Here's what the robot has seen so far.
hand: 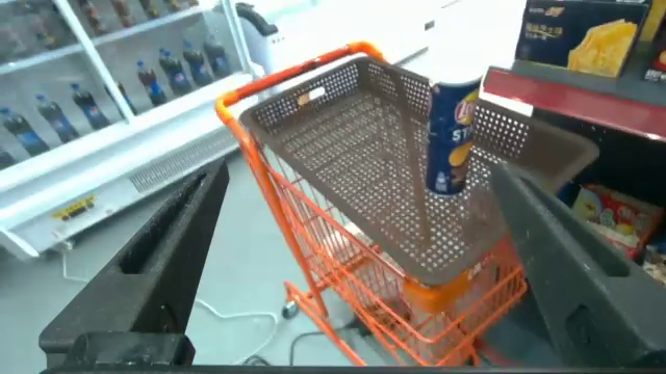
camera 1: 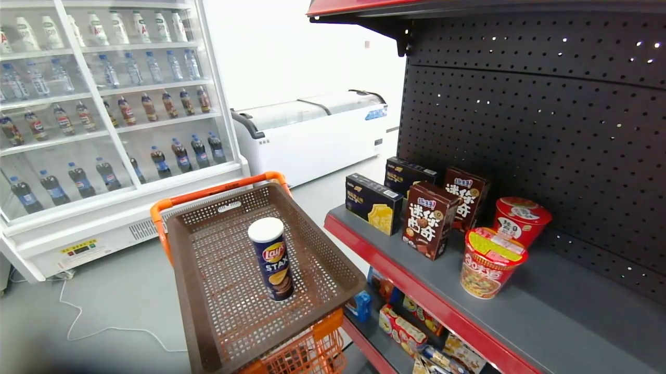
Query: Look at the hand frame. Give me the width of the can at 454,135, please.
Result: 5.7 cm
